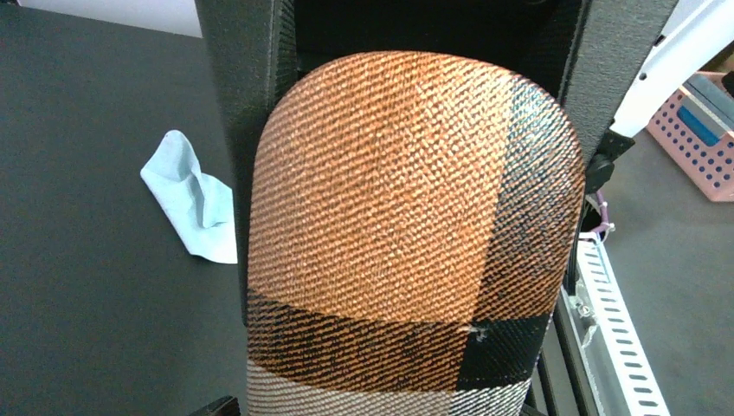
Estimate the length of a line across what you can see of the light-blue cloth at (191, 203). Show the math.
Physical size ≈ 6.2 cm
Edge pixels: (168, 218), (223, 183)
Size in pixels = √((223 − 168)² + (218 − 183)²) = 65 px
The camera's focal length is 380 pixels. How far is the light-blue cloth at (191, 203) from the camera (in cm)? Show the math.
Distance = focal length × physical size / size in pixels = 380 × 6.2 / 65 = 36.2 cm
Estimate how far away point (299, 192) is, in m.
0.06
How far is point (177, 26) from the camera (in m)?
0.58
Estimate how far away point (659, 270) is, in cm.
43.2
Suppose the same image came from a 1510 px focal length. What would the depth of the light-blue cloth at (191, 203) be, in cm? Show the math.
Distance = focal length × physical size / size in pixels = 1510 × 6.2 / 65 = 144.0 cm
